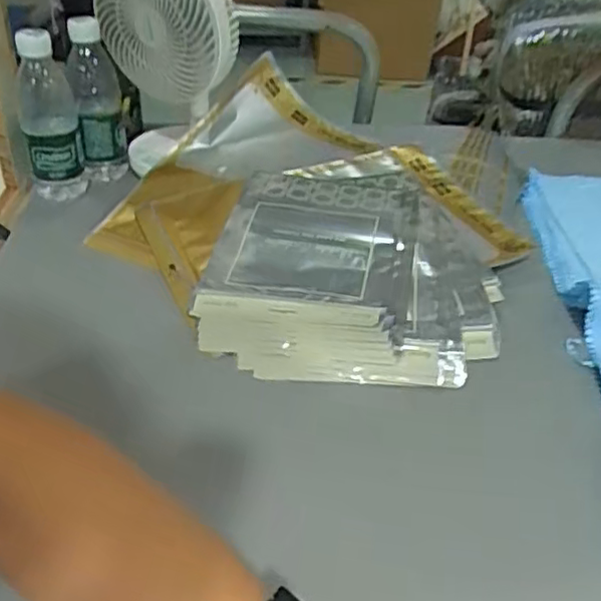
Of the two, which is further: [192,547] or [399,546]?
[399,546]

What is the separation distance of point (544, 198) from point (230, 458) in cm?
53.4

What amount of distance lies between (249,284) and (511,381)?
250mm

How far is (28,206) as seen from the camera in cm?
77.2

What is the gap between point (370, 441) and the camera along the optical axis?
539 millimetres

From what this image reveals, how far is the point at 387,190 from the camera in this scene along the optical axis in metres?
0.760

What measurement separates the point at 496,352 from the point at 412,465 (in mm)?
128

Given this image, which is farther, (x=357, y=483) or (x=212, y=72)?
(x=212, y=72)

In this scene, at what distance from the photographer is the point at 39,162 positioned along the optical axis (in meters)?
0.726

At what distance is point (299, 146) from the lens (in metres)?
0.862

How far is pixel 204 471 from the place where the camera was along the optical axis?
1.730 feet

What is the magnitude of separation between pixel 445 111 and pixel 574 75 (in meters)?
0.550

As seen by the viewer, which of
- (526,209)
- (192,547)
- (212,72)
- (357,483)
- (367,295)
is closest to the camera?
(192,547)

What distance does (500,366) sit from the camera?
0.580 m

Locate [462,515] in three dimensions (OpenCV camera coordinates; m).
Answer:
(0.131, 0.174, 0.537)

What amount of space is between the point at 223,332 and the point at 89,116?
336mm

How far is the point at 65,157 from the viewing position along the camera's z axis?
2.380ft

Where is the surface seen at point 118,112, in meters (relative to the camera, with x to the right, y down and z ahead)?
(-0.212, -0.220, 0.784)

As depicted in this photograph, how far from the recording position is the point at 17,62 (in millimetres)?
703

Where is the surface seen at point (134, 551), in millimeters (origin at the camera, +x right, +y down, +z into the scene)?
(-74, 112, 299)

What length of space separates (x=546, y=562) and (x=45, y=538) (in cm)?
39.6

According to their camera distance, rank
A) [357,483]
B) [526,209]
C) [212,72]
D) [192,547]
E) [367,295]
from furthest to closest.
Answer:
[526,209] → [212,72] → [367,295] → [357,483] → [192,547]

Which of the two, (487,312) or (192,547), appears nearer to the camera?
(192,547)
